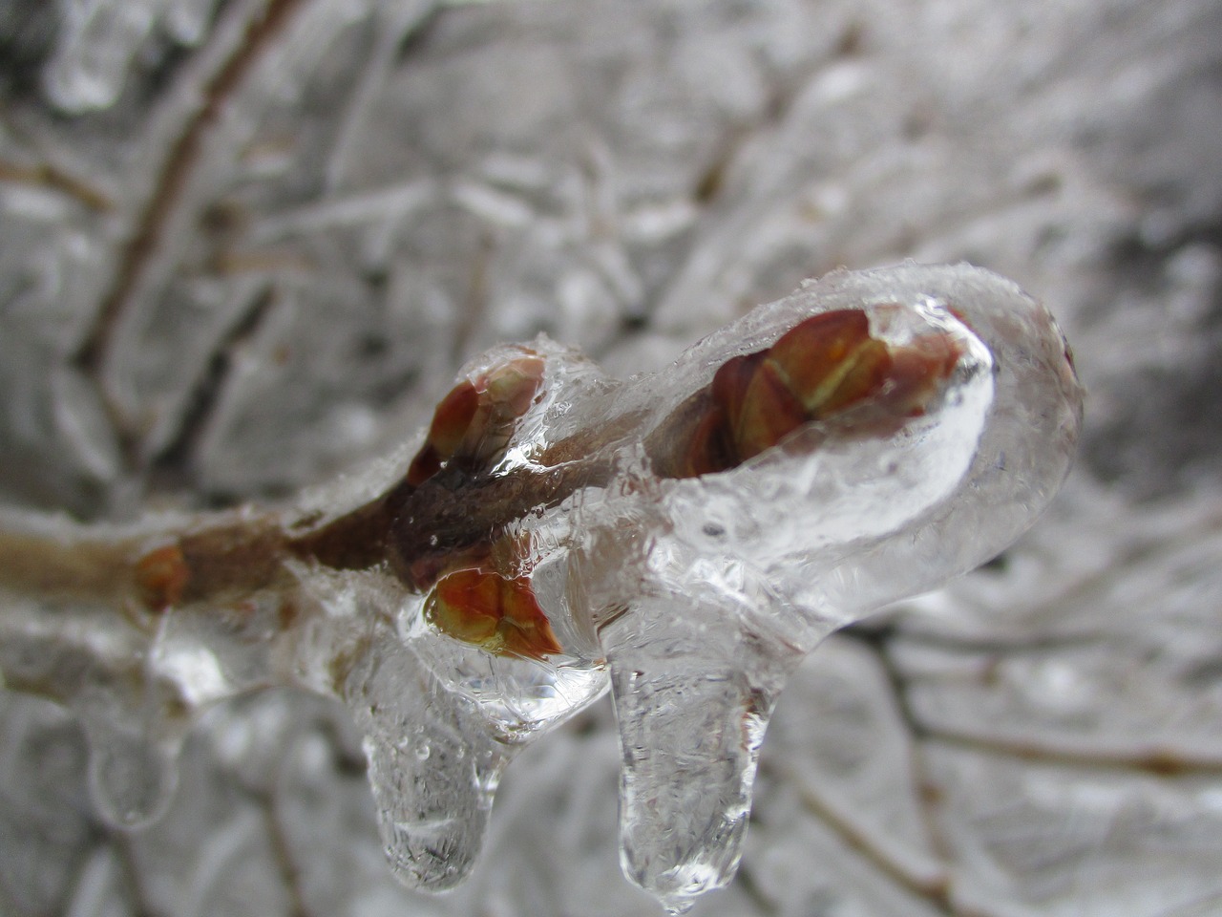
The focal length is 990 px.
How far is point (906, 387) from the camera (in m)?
0.031
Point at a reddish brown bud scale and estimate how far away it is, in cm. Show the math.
Location: (810, 388)
Edge pixels: (667, 466), (948, 339)
Apparent size = √((948 - 667)² + (466 - 339)²) = 308 px
Real size ≈ 1.0 cm
Depth = focal length · real size / apparent size = 990 · 1.0 / 308 = 3.2 cm
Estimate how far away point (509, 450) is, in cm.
4.0
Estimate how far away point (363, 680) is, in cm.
4.7
